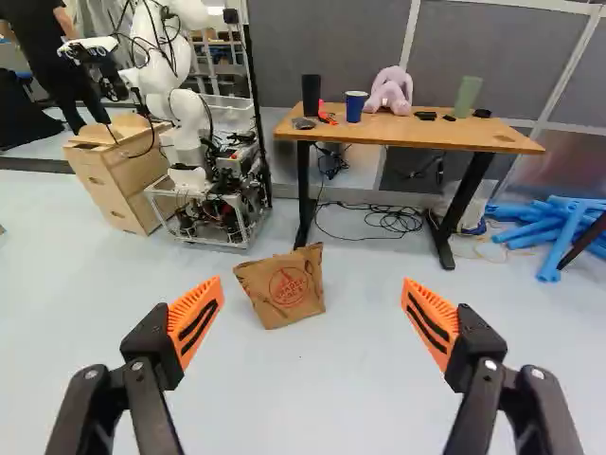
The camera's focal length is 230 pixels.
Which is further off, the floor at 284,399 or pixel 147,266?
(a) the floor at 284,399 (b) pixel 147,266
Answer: b
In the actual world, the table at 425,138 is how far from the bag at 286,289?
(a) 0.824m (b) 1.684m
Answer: a
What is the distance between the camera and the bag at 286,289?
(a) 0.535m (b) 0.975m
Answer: b
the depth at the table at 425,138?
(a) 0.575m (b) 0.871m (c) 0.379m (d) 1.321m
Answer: b
